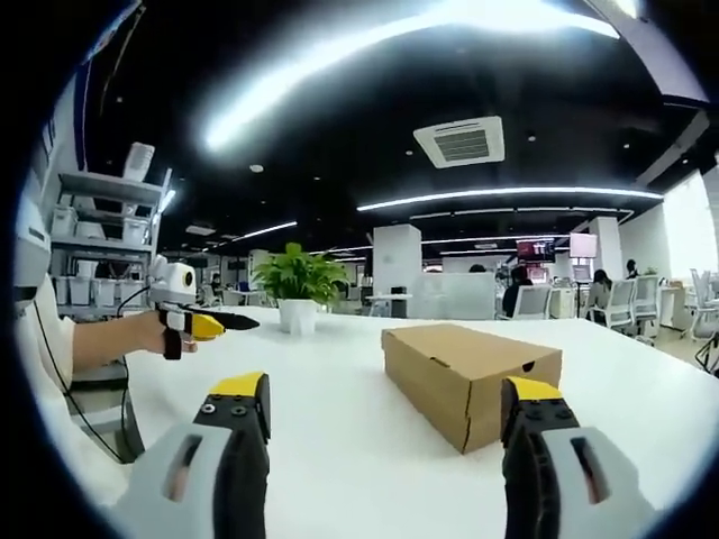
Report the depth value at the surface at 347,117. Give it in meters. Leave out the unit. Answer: 2.09
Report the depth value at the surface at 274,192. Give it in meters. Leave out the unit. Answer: 3.65
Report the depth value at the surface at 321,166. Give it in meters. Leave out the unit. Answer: 3.04
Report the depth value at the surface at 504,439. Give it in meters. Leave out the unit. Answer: 0.07
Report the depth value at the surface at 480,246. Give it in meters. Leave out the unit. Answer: 4.99
